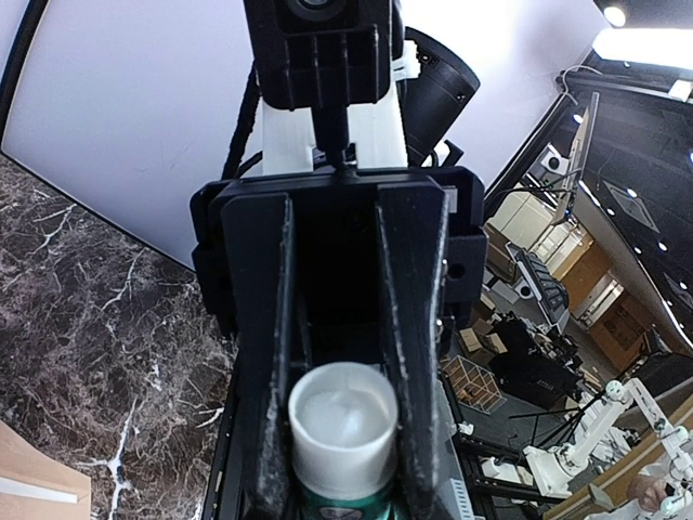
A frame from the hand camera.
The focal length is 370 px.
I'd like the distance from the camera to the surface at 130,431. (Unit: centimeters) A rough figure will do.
~36 cm

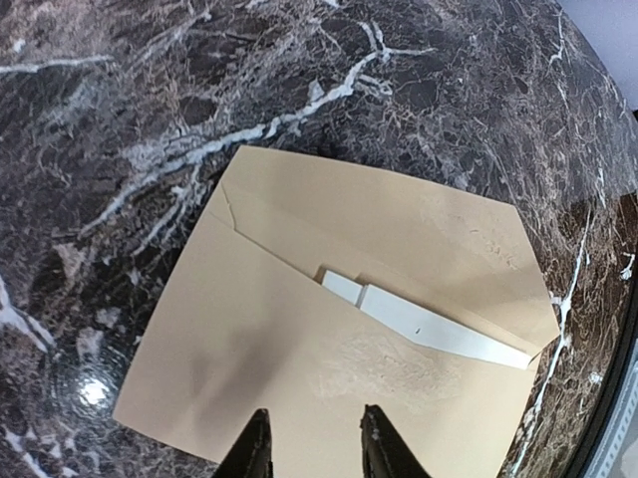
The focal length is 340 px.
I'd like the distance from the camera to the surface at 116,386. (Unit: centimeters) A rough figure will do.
~11 cm

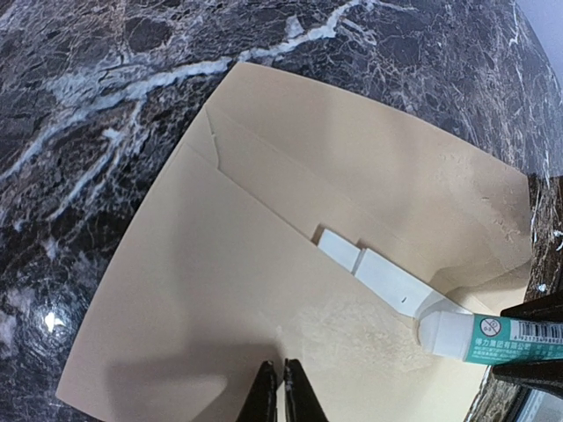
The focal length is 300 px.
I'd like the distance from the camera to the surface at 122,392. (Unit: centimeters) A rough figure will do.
~8 cm

